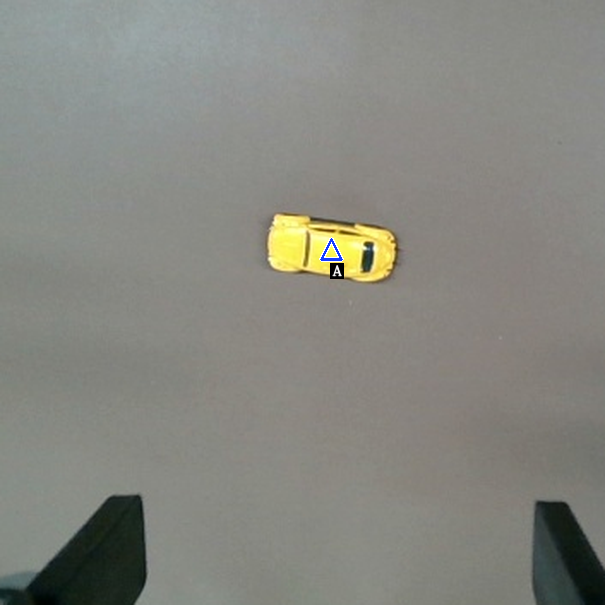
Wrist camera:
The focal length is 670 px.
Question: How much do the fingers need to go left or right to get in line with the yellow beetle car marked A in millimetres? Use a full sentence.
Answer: Laterally, the yellow beetle car marked A lies away from the gripper tips by 31 mm left.

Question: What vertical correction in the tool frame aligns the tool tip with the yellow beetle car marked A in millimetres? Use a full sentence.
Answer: The gripper's vertical error to the yellow beetle car marked A, expressed in its own frame, is 35 mm up.

